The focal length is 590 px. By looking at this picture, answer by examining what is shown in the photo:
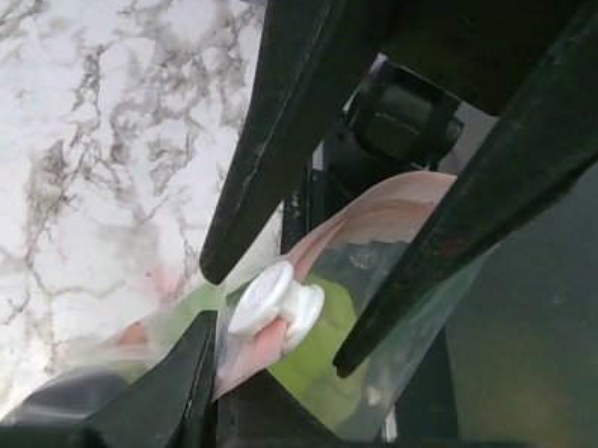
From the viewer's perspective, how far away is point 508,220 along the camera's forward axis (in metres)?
0.109

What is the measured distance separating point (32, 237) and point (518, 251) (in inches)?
18.04

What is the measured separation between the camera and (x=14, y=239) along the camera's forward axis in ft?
1.444

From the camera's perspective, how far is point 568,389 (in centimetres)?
52.4

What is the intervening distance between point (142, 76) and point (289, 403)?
22.11 inches

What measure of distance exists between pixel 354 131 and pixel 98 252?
9.10 inches

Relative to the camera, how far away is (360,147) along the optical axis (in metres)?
0.535

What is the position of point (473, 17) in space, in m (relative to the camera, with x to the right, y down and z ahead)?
(0.039, -0.046, 0.139)

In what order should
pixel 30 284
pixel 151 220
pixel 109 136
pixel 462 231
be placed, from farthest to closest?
1. pixel 109 136
2. pixel 151 220
3. pixel 30 284
4. pixel 462 231

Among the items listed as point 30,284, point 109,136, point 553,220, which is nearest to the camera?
point 30,284

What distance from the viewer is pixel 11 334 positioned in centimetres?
39.4

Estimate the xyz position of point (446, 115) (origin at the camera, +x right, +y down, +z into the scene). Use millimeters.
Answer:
(112, -83, 473)

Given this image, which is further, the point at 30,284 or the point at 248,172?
the point at 30,284

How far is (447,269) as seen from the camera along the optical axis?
0.115 meters

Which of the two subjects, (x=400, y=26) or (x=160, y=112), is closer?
(x=400, y=26)

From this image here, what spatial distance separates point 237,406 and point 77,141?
19.05 inches

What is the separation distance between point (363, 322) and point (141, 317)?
34.2 cm

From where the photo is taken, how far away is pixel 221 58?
65.4 cm

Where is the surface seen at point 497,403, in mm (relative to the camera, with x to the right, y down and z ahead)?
(162, 148, 491)

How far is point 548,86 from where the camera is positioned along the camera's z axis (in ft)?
0.327

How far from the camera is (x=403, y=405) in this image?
0.461 m

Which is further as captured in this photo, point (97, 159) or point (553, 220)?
point (553, 220)

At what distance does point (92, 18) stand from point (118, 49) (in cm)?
5.3
